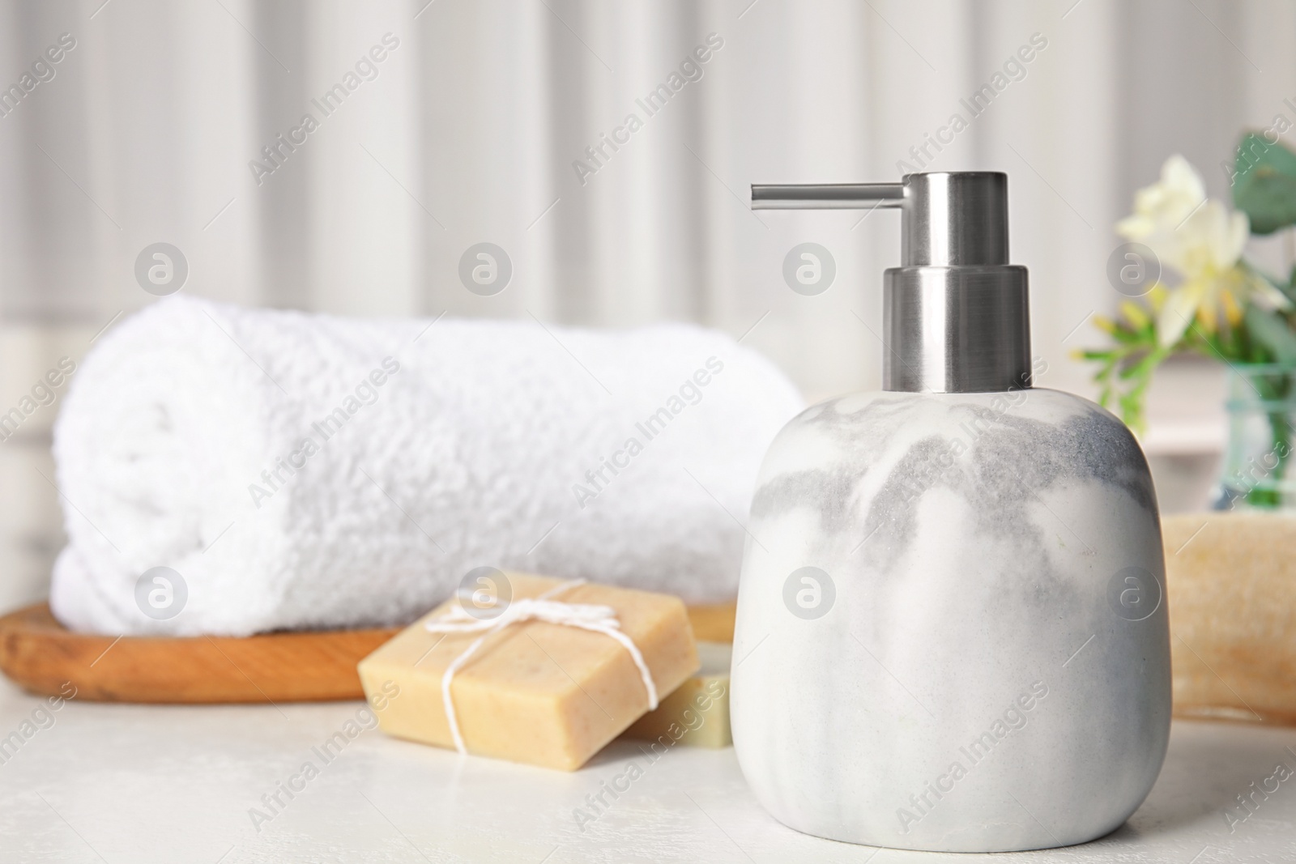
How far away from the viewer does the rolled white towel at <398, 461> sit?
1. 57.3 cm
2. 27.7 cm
1.
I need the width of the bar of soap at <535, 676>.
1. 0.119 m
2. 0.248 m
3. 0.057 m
3.
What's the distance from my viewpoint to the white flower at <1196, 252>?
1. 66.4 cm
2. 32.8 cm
1.
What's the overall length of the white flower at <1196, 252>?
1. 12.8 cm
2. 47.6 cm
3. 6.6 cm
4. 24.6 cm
3.
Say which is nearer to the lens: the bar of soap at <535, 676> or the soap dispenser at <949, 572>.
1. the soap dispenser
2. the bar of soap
1.
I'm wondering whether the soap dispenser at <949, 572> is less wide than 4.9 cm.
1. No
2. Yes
1.
